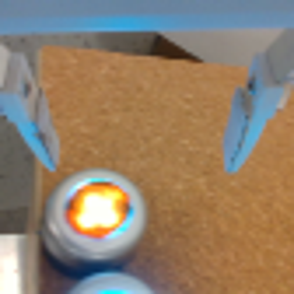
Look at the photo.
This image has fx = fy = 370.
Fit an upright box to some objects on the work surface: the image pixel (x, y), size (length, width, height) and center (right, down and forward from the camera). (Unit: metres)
silver metal can: [71, 250], [0.069, 0.064, 0.038], [-0.037, 0.054, 0.255] m

